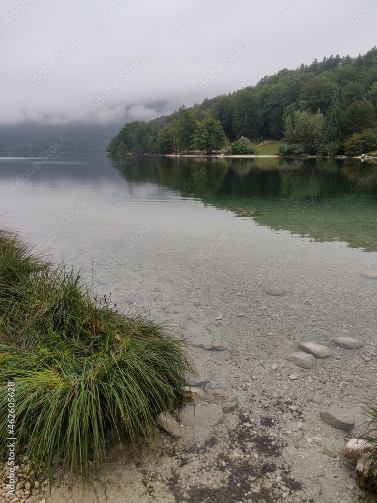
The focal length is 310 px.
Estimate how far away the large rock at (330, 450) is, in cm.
352.9
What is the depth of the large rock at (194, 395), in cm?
431.2
